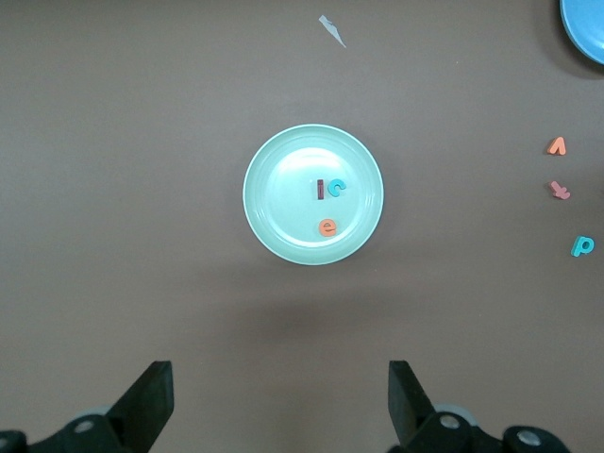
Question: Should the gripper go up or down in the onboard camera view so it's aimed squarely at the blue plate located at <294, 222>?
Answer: up

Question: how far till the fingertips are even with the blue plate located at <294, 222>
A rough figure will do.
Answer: 38 cm

